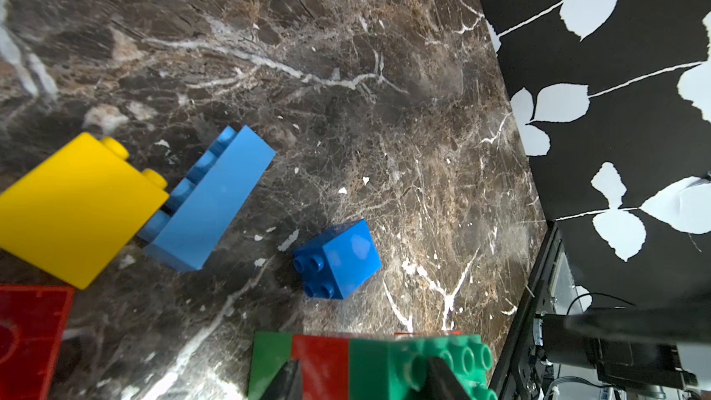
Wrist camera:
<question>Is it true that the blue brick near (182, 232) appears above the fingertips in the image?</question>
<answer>Yes.</answer>
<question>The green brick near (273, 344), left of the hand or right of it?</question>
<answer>Left.</answer>
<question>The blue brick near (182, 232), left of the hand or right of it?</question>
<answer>Left.</answer>
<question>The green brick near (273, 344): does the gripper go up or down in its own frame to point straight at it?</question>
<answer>Down.</answer>
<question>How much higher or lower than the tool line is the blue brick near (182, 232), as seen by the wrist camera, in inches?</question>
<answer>Up: 1.1 inches.</answer>
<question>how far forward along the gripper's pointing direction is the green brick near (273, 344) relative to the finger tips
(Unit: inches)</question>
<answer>Around 1.4 inches.</answer>
